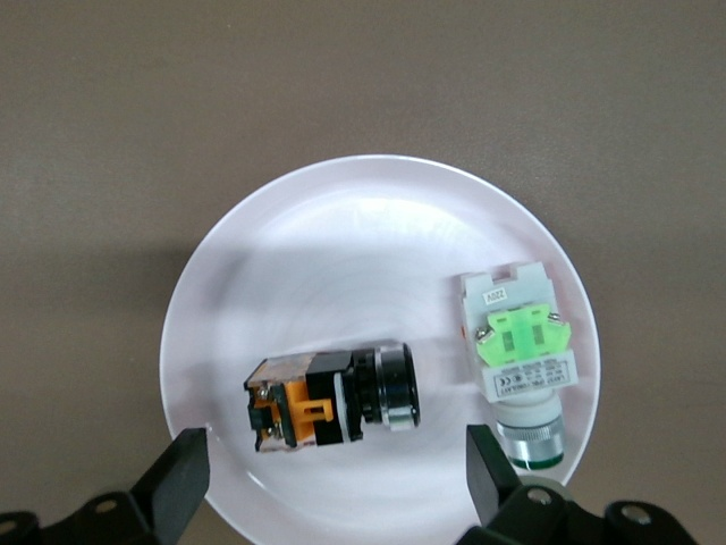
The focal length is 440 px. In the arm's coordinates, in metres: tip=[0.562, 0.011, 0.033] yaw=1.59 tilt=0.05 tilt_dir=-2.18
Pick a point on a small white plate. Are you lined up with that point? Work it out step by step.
Small white plate: at (346, 254)
Spot straight below the gripper: (337, 428)
Gap right in the image: about 0.002 m
Gap up in the image: about 0.065 m
Image right, in the arm's axes = (cos(yaw), sin(yaw)) = (cos(1.59), sin(1.59)) = (-0.019, 1.000)
Image up, in the arm's axes = (-sin(yaw), cos(yaw)) = (-1.000, -0.019)
Move = gap right * image right + gap up * image up = 0.002 * (-0.019, 1.000) + 0.065 * (-1.000, -0.019) = (-0.065, 0.001) m
Target = tip + move = (0.562, 0.011) + (-0.065, 0.001) = (0.497, 0.012) m
Length of the move = sqrt((-0.065)^2 + 0.001^2) = 0.065 m
Lined up (within 0.02 m)? 0.065 >= 0.02, so no
